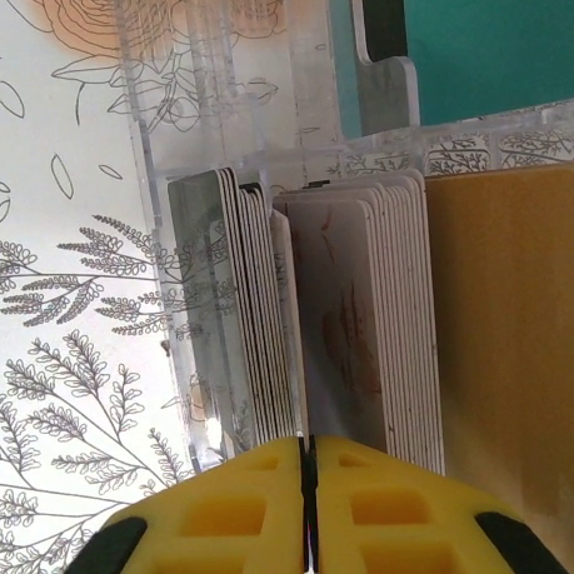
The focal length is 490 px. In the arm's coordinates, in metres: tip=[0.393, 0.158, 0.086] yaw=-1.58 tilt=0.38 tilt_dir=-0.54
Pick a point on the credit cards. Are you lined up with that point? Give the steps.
Credit cards: at (349, 312)
Where the gripper would land: (263, 356)
Offset right in the picture ≈ 0.009 m
Offset up in the picture ≈ 0.028 m
Picture right, in the arm's axes = (cos(yaw), sin(yaw)) = (cos(-1.58), sin(-1.58)) = (-0.009, -1.000)
Picture up, in the arm's axes = (-sin(yaw), cos(yaw)) = (1.000, -0.009)
Move = offset right · picture right + offset up · picture up = 0.009 · (-0.009, -1.000) + 0.028 · (1.000, -0.009) = (0.028, -0.009) m
New position = tip + move = (0.393, 0.158) + (0.028, -0.009) = (0.421, 0.149) m
Distance to move = √(0.028² + (-0.009)²) = 0.029 m
Lined up (within 0.02 m)? 0.029 ≥ 0.02, so no
